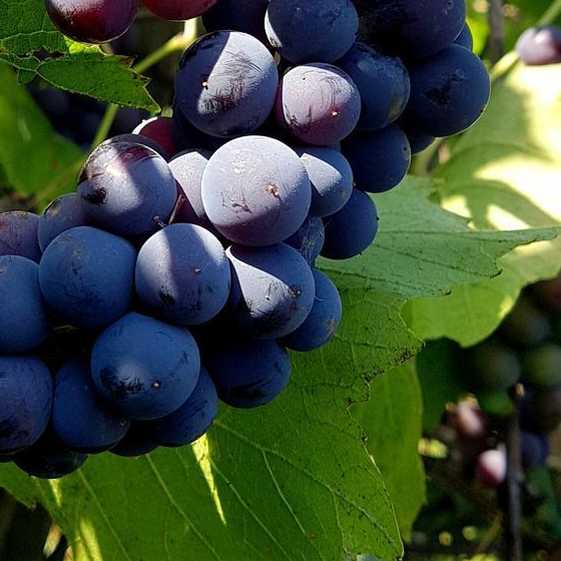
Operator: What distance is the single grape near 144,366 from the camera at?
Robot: 213 mm
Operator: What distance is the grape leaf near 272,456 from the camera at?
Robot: 278 mm
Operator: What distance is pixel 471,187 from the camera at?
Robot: 383 mm
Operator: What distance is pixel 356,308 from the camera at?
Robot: 274 mm
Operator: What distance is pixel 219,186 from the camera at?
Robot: 226 mm
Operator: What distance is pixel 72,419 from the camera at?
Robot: 219 mm
